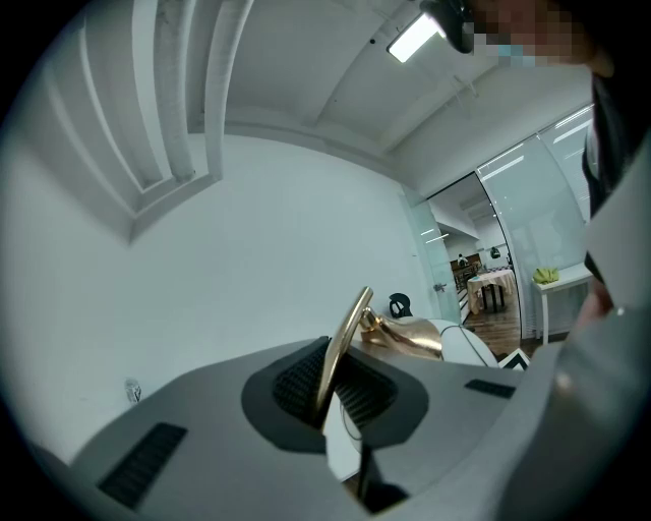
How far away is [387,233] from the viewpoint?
137.5cm

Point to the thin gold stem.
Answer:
[344, 340]

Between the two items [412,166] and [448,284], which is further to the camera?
[412,166]

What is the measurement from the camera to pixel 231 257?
2.360ft

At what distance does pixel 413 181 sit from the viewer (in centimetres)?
220.8

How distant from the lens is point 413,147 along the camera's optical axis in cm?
206.6

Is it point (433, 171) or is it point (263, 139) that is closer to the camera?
point (263, 139)

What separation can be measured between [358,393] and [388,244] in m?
1.397

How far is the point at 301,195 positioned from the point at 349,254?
1.772 ft

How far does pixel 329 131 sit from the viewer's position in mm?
1660

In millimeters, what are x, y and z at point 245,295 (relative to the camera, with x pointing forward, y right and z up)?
(710, -403, -176)

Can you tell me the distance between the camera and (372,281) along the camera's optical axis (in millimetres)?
1134

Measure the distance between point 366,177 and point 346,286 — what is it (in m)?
1.203

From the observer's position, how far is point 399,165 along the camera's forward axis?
2363 mm

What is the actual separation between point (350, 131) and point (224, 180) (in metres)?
2.092

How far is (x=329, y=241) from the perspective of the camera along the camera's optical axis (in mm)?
1035

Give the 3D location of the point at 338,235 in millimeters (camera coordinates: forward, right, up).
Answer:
(1085, 87, 180)

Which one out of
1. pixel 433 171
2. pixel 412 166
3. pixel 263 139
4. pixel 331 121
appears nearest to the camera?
pixel 263 139
